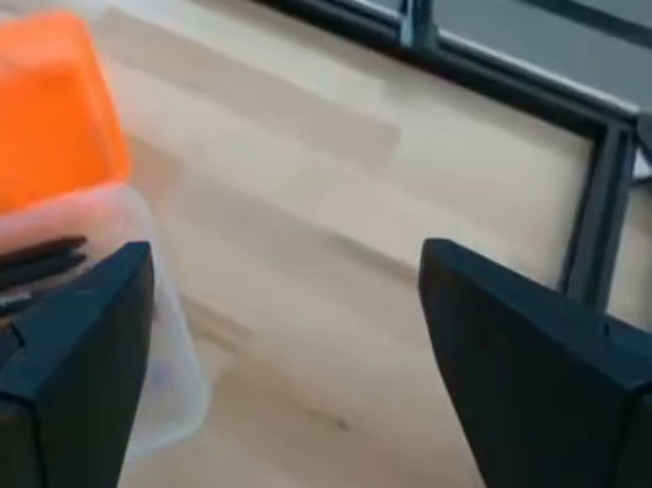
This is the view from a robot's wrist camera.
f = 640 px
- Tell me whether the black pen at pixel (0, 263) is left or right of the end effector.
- Left for the black pen at pixel (0, 263).
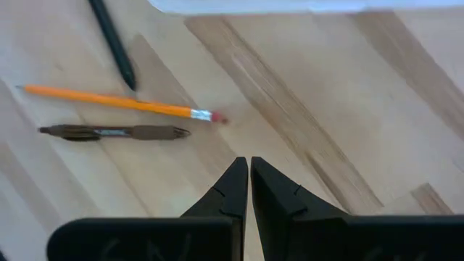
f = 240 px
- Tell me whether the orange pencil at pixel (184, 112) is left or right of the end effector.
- Left for the orange pencil at pixel (184, 112).
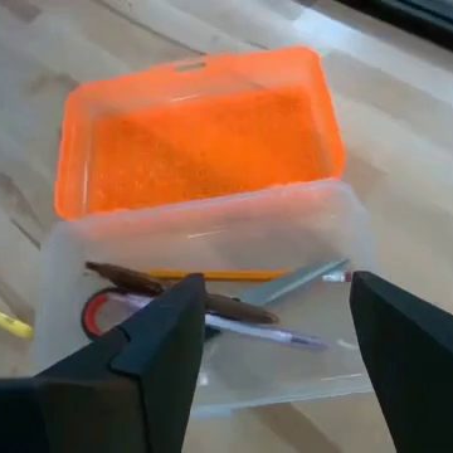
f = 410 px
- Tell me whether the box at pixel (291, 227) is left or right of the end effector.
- Right for the box at pixel (291, 227).
